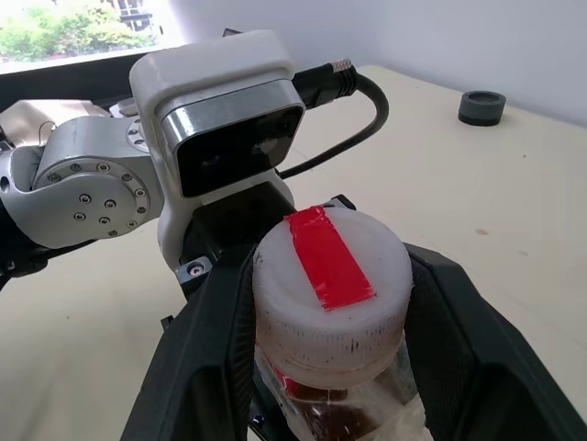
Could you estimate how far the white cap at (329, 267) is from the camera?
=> 3 in
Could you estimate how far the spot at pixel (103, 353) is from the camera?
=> 11 in
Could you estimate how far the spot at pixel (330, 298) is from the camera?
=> 3 in
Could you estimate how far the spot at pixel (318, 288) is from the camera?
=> 3 in
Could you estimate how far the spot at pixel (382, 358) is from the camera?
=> 3 in
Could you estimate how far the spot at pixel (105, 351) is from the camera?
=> 11 in
